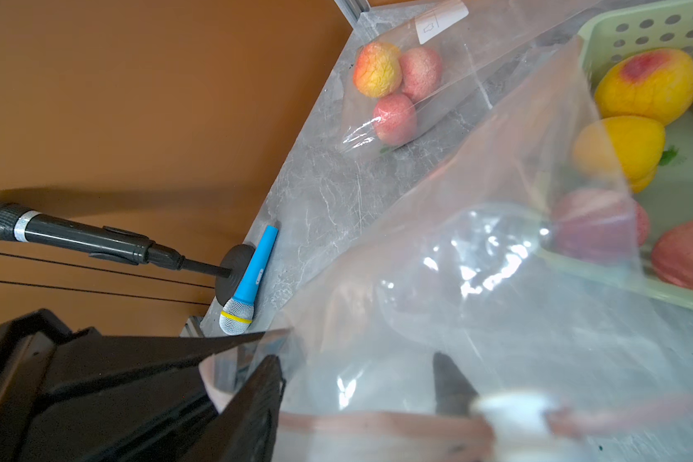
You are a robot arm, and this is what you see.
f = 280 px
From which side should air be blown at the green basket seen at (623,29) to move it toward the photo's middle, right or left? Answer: right
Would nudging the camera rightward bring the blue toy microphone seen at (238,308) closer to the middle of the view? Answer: no
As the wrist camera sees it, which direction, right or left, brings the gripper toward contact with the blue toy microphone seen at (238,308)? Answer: left
